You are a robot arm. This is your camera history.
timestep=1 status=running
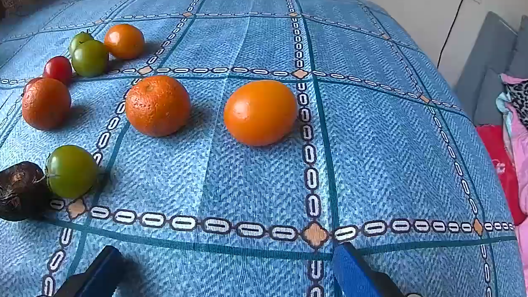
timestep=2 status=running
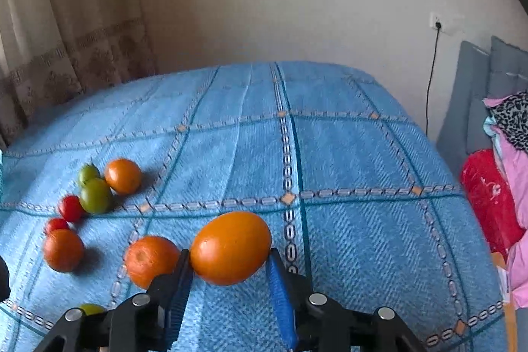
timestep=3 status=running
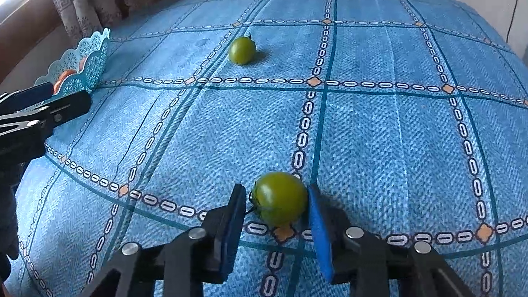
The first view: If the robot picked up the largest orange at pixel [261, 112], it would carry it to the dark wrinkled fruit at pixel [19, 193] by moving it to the left in the frame.
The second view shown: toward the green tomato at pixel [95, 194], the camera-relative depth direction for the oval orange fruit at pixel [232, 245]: farther
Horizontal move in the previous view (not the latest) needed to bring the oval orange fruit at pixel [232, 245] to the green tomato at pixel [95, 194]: left.
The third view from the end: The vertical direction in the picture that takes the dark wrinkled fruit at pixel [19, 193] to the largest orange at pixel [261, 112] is up.
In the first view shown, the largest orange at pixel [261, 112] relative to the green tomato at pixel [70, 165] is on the right.
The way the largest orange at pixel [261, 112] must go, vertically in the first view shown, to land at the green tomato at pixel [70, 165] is down.
